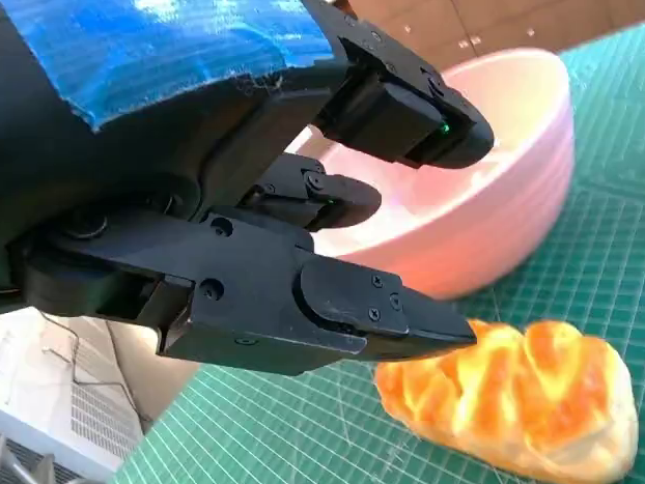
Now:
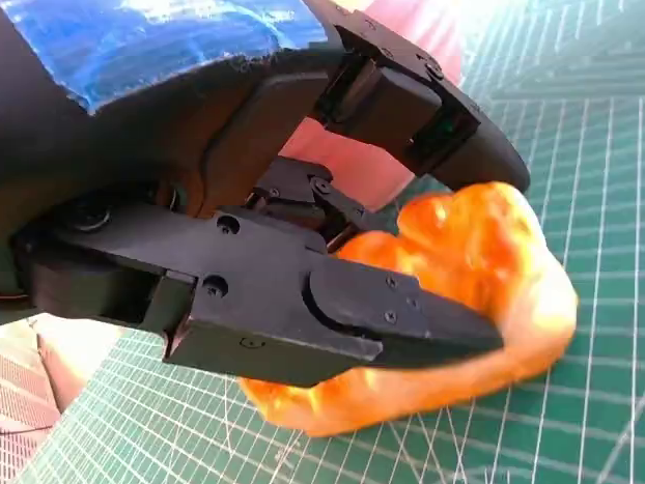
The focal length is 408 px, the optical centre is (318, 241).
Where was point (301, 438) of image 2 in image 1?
[410, 442]
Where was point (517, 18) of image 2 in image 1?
[608, 102]
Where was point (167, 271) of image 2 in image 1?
on the gripper
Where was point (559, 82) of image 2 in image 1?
[639, 184]
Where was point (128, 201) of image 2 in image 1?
on the gripper
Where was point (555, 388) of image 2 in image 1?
hidden
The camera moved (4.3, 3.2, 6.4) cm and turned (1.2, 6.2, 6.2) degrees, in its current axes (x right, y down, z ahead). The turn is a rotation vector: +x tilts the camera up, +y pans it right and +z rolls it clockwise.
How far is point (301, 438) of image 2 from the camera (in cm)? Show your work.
Match in image 1: (410, 442)
Lens distortion: small
Without the rotation = (410, 442) rotated by (-1.2, -6.2, -6.2) degrees = (387, 440)
Parallax in x = 387 - 301 = 86 px
Pixels from centre = 387 - 318 = 69 px
Depth = (focal length · move right - pixels from centre · move ahead) / parallax = (408 · 4.3 - 69 · 6.4) / 86 = (1754.4 - 441.6) / 86 = 1312.8 / 86 = 15.3 cm
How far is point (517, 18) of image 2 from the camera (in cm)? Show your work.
Match in image 1: (608, 102)
Lens distortion: small
Without the rotation = (608, 102) rotated by (-1.2, -6.2, -6.2) degrees = (530, 94)
Parallax in y = 94 - 18 = 76 px
Pixels from centre = 94 - 241 = -147 px
Depth = (focal length · move down - pixels from centre · move ahead) / parallax = (408 · 3.2 - (-147) · 6.4) / 76 = (1305.6 - (-940.8)) / 76 = 2246.4 / 76 = 29.6 cm
